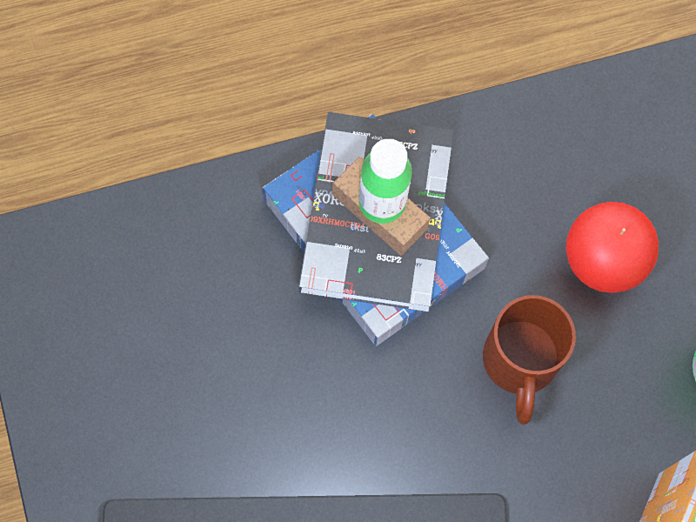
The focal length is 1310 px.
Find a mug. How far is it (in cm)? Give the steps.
Location: (529, 346)
Opposite edges: (501, 388), (555, 302)
Apparent span = √((555 - 501)² + (388 - 302)²) = 102 px
Real span ≈ 9.7 cm
Depth = focal length · real span / apparent span = 1310 · 9.7 / 102 = 124.6 cm
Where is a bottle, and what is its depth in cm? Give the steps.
Location: (384, 182)
Opposite edges: (361, 177), (409, 184)
Apparent span = √((409 - 361)² + (184 - 177)²) = 49 px
Real span ≈ 4.1 cm
Depth = focal length · real span / apparent span = 1310 · 4.1 / 49 = 109.6 cm
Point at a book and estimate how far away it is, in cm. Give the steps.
Location: (350, 242)
Opposite edges: (363, 301), (390, 121)
Apparent span = √((390 - 363)² + (301 - 121)²) = 182 px
Real span ≈ 17.6 cm
Depth = focal length · real span / apparent span = 1310 · 17.6 / 182 = 126.7 cm
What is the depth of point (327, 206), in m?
1.210
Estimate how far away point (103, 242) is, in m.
1.249
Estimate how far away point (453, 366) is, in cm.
122.0
